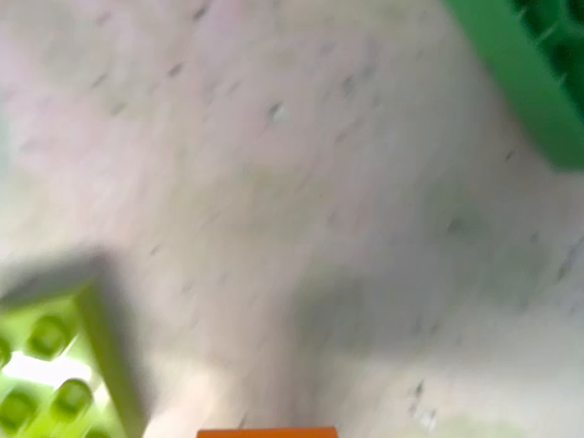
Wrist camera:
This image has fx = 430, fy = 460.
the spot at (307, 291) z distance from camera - 12.5 cm
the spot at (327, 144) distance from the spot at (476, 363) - 7.9 cm
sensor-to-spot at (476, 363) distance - 13.4 cm
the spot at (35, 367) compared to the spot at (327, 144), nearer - The spot at (35, 367)
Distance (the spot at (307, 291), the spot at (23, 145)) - 8.5 cm
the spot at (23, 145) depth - 11.2 cm
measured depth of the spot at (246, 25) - 11.5 cm
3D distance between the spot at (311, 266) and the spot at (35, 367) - 7.7 cm
